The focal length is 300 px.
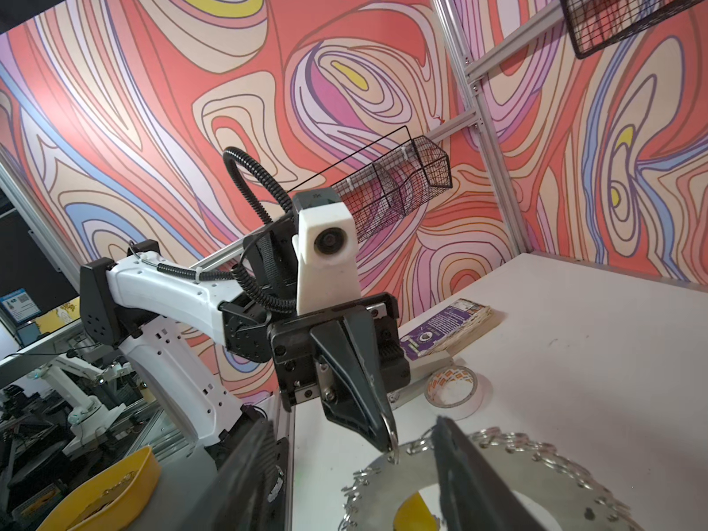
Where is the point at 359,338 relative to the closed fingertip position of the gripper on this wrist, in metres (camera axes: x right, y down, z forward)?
(0.006, -0.006, 0.096)

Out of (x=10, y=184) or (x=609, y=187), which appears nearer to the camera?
(x=609, y=187)

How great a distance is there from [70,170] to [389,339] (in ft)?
2.686

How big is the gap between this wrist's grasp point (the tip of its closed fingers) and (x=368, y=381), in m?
0.073

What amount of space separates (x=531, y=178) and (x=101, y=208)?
102.3 cm

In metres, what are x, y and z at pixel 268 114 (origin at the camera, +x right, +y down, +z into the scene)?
(-0.203, -0.336, 0.702)

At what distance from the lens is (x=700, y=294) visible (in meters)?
0.460

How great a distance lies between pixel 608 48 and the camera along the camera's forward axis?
47.5cm

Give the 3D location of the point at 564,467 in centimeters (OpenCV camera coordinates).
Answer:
(8.2, 7.3, 11.7)

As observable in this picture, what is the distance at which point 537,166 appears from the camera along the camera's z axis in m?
0.700

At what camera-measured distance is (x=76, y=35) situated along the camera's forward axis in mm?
612

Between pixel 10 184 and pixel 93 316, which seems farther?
pixel 10 184

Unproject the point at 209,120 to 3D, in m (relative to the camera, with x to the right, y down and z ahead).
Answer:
(-0.336, -0.316, 0.682)

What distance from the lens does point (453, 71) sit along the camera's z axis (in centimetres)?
75.9

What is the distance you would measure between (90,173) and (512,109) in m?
0.976

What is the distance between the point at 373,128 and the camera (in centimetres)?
74.6

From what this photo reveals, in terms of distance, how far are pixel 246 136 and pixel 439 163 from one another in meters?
0.458

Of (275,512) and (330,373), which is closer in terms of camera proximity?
(330,373)

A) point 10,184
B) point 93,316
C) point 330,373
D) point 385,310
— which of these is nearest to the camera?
point 330,373

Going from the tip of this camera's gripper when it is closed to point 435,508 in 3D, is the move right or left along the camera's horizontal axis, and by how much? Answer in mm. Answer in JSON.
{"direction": "right", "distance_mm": 103}

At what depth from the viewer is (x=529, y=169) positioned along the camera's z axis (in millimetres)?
728

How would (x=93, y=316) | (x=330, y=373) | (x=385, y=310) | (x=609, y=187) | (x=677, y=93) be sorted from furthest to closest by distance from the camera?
(x=609, y=187), (x=677, y=93), (x=93, y=316), (x=385, y=310), (x=330, y=373)

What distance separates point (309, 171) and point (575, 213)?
0.616 m

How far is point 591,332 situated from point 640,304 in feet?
0.305

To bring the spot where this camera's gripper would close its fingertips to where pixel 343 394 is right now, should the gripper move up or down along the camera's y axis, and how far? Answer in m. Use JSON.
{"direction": "down", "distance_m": 0.031}

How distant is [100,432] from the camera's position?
3.467ft

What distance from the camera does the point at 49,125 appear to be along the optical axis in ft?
2.071
